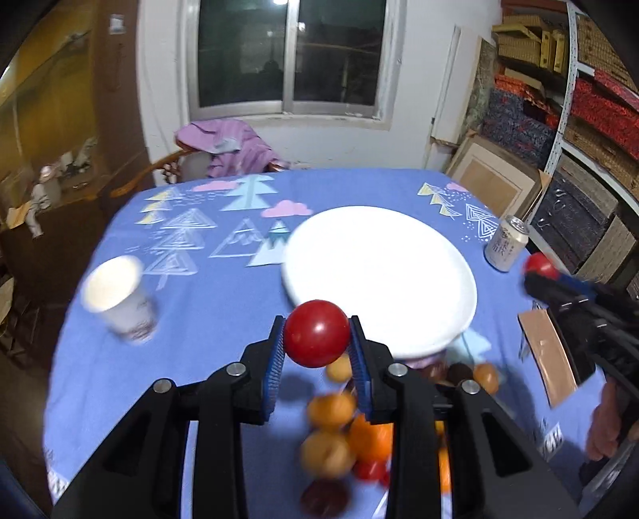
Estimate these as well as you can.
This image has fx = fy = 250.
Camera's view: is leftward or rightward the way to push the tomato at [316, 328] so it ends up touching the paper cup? leftward
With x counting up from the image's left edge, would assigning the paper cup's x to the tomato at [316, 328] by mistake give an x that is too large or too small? too small
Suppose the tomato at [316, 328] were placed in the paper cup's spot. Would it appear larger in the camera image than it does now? no
